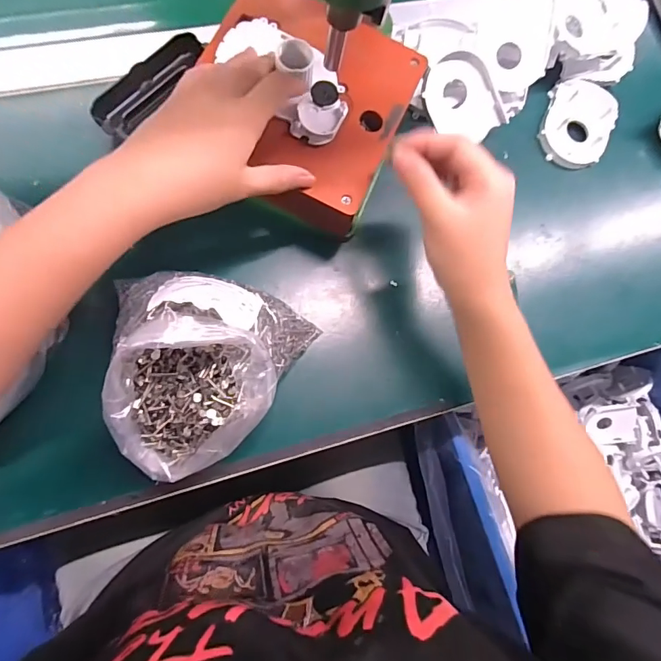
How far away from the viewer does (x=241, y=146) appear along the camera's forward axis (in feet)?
0.892

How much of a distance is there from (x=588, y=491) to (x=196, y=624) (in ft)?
0.851

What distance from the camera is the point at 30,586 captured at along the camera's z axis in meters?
0.544

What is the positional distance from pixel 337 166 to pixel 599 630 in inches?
12.90

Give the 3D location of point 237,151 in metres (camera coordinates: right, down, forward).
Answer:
(-0.056, -0.108, 0.271)

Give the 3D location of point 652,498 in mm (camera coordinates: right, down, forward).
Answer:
(489, 255, 679)

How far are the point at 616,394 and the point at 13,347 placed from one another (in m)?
0.763

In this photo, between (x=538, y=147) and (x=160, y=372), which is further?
(x=538, y=147)

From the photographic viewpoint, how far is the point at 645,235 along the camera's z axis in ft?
1.429

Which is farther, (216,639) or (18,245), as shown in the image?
(18,245)

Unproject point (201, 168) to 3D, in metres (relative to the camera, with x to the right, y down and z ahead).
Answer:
(-0.074, -0.094, 0.259)

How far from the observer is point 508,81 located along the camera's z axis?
407 millimetres

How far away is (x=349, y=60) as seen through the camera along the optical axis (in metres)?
0.340

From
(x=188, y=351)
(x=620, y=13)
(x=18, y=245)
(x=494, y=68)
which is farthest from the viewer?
(x=620, y=13)

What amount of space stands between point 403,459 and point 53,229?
1.598 feet

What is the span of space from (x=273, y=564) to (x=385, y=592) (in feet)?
0.348

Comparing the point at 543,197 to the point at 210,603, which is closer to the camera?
the point at 210,603

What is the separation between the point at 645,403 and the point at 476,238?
0.605m

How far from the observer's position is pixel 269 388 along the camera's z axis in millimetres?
287

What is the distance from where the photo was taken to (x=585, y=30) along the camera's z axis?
416 millimetres

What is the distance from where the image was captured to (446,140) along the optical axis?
0.280 m

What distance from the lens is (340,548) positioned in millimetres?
330

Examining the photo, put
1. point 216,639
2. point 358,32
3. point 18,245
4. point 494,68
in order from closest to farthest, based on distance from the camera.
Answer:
point 216,639
point 18,245
point 358,32
point 494,68
